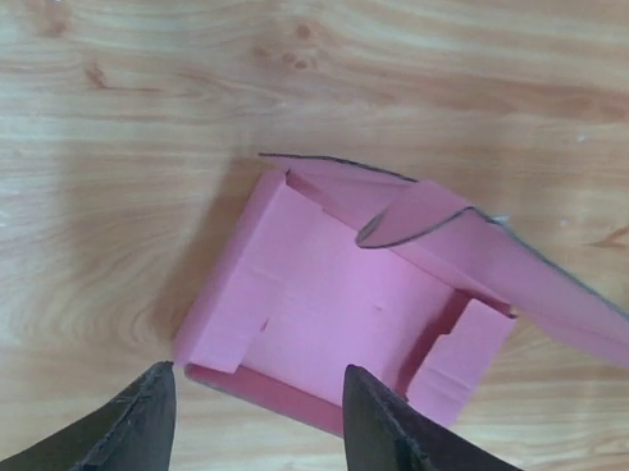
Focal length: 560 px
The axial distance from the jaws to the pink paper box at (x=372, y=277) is 8.8 cm.
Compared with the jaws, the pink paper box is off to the right.
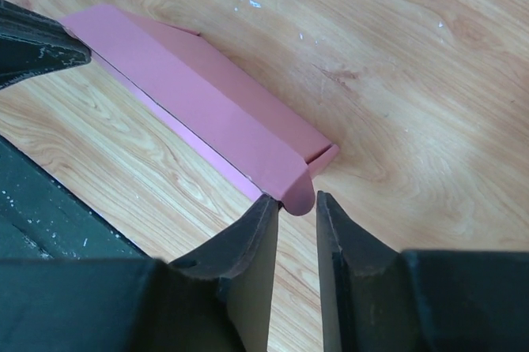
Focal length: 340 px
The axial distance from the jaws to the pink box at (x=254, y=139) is 2.2 cm.
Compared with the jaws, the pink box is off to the left.
